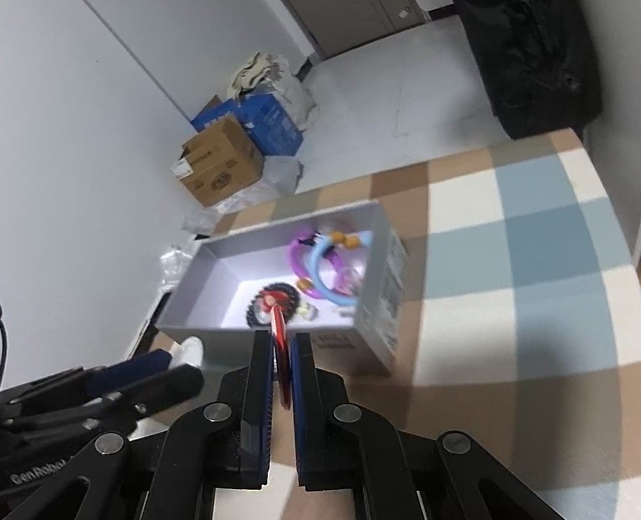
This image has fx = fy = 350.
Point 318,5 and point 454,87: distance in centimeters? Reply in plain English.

approx 144 centimetres

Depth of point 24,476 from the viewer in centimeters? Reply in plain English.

The camera is 8 centimetres from point 24,476.

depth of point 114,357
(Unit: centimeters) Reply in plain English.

About 96 centimetres.

